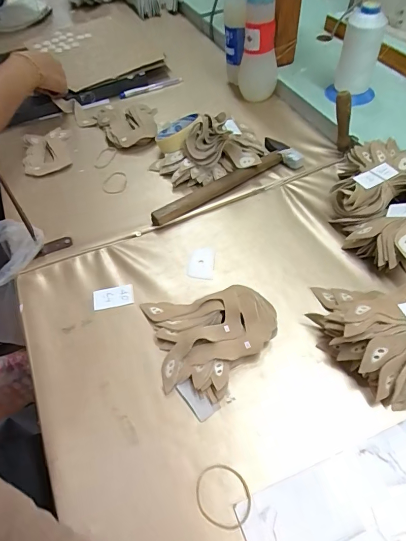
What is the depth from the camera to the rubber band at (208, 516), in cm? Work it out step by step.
Opposite edges: (223, 464), (223, 529)
Real span parallel to the image plane ~ 5.9 cm
Apparent span = 529 - 464 = 65 px
Focal length ~ 380 px
Distance from the camera = focal length * real span / apparent span = 380 * 5.9 / 65 = 34.5 cm
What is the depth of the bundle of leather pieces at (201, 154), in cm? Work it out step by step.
Opposite edges: (173, 188), (241, 125)
Real span parallel to the image plane ~ 14.7 cm
Apparent span = sqrt((241 - 173)**2 + (188 - 125)**2) = 93 px
Distance from the camera = focal length * real span / apparent span = 380 * 14.7 / 93 = 60.1 cm
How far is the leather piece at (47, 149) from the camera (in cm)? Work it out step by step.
Opposite edges: (50, 131), (49, 174)
Real span parallel to the image plane ~ 7.8 cm
Apparent span = sqrt((50 - 49)**2 + (174 - 131)**2) = 43 px
Distance from the camera = focal length * real span / apparent span = 380 * 7.8 / 43 = 68.9 cm
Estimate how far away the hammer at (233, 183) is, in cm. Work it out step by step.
Opposite edges: (151, 217), (300, 153)
Real span parallel to the image plane ~ 25.3 cm
Apparent span = sqrt((300 - 151)**2 + (217 - 153)**2) = 162 px
Distance from the camera = focal length * real span / apparent span = 380 * 25.3 / 162 = 59.3 cm
